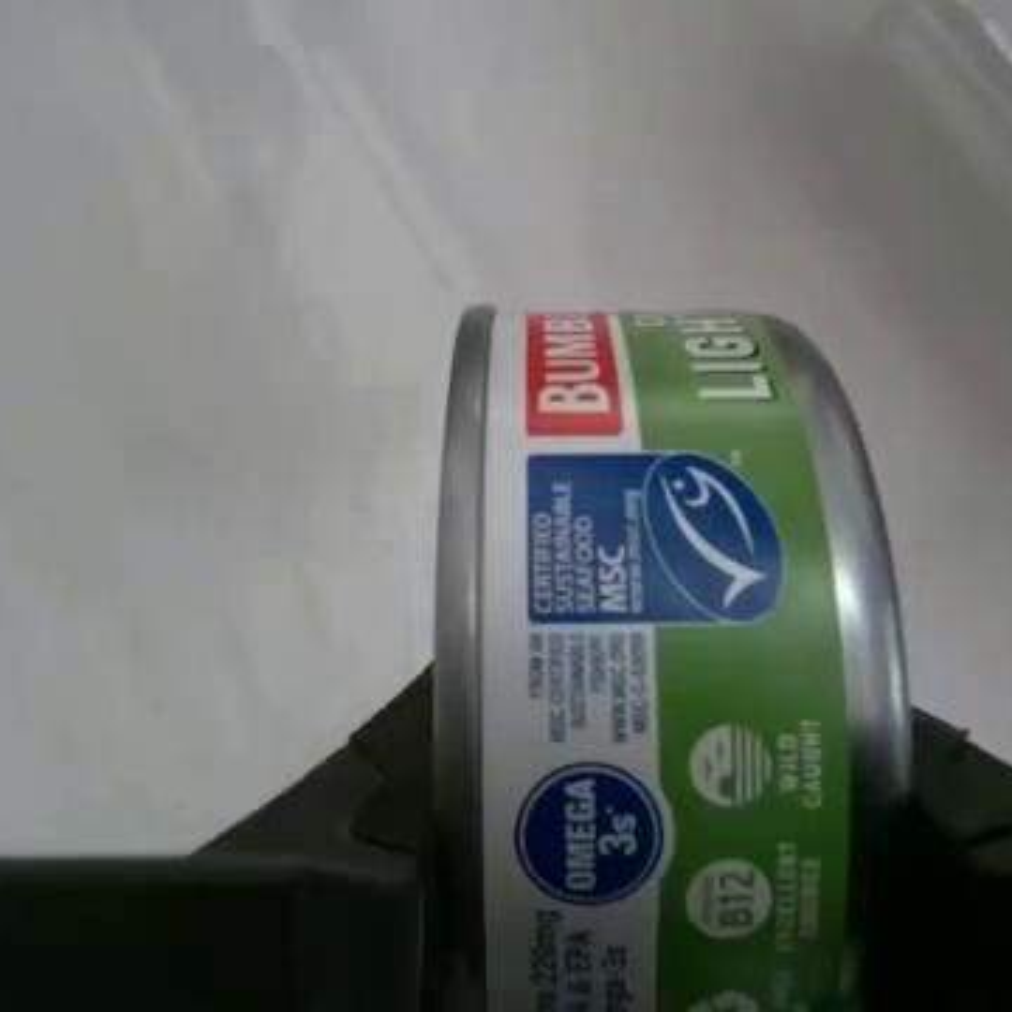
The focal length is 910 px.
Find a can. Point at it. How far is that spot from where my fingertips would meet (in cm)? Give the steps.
Where the fingertips would meet: pixel (628, 666), depth ≈ 10.9 cm
Can: pixel (676, 701), depth ≈ 6.8 cm
Forward = object depth − fingertip depth = 6.8 − 10.9 = -4.1 cm
Right of the fingertips ≈ 0.0 cm
Down from the fingertips ≈ -0.4 cm
Straight-line distance = √(forward² + right² + down²) = √((-4.1)² + 0.0² + (-0.4)²) = 4.1 cm
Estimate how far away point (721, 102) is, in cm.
35.8
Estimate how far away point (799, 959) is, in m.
0.068
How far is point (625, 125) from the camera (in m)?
0.349
